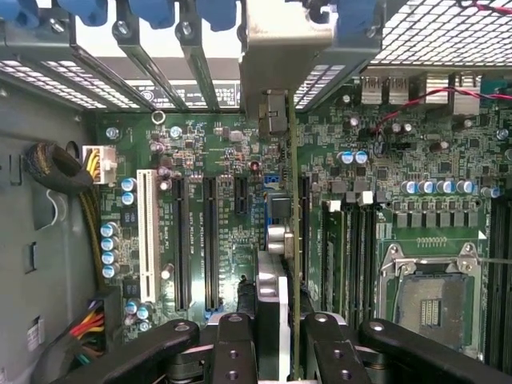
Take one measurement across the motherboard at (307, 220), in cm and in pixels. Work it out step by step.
True size ≈ 27.4 cm
Edge pixels: (102, 210), (490, 230)
Size in the image = √((490 − 102)² + (230 − 210)²) = 389 px
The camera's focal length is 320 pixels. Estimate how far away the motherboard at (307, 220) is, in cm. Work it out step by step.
Depth = focal length × true size ÷ size in the image = 320 × 27.4 ÷ 389 = 22.5 cm
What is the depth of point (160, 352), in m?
0.087
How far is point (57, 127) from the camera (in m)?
0.174
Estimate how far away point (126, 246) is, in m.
0.211
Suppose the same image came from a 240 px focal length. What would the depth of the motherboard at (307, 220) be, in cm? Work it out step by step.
Depth = focal length × true size ÷ size in the image = 240 × 27.4 ÷ 389 = 16.9 cm
